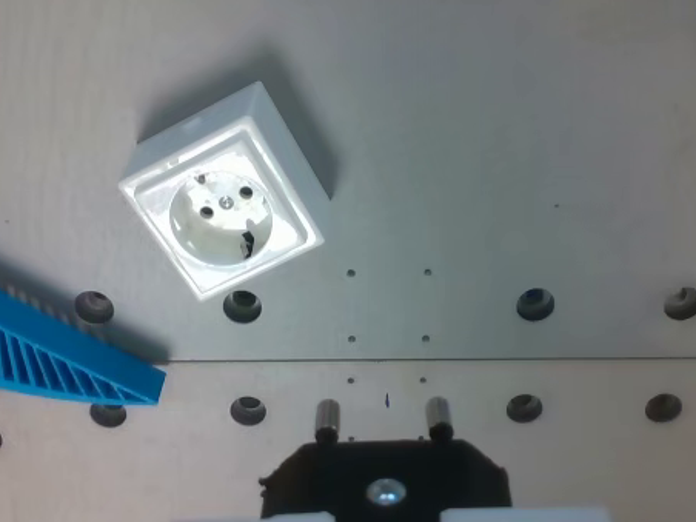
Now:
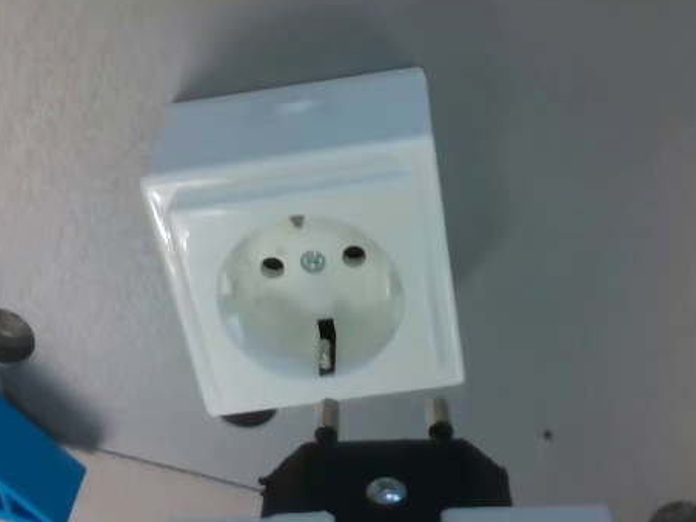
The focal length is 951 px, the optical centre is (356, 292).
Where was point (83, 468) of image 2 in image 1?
[164, 373]
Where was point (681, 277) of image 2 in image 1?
[460, 150]
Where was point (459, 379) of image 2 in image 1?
[321, 241]
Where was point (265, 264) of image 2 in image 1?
[202, 211]
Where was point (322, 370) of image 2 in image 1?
[245, 256]
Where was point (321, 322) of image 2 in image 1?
[244, 235]
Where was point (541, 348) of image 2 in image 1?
[398, 219]
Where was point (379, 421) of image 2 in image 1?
[323, 294]
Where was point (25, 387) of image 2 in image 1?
[117, 334]
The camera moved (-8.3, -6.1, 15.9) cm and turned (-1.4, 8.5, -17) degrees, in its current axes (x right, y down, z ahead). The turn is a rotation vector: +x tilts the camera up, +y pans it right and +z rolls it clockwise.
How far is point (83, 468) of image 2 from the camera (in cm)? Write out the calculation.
Match in image 1: (164, 373)
Lens distortion: small
Corrected for the turn = (164, 373) rotated by (1.4, -8.5, 17) degrees = (1, 269)
Parallax in y = 269 - 468 = -199 px
Pixels from centre = 269 - 292 = -23 px
Depth = (focal length * move down - pixels from centre * move ahead) / parallax = (951 * (-6.1) - (-23) * 15.9) / (-199) = (-5801.1 - (-365.7)) / (-199) = -5435.4 / (-199) = 27.3 cm
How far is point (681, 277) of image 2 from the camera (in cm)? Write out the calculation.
Match in image 1: (460, 150)
Lens distortion: small
Corrected for the turn = (460, 150) rotated by (1.4, -8.5, 17) degrees = (361, 144)
Parallax in x = 361 - 681 = -320 px
Pixels from centre = 361 - 356 = 5 px
Depth = (focal length * move right - pixels from centre * move ahead) / parallax = (951 * (-8.3) - 5 * 15.9) / (-320) = (-7893.3 - 79.5) / (-320) = -7972.8 / (-320) = 24.9 cm
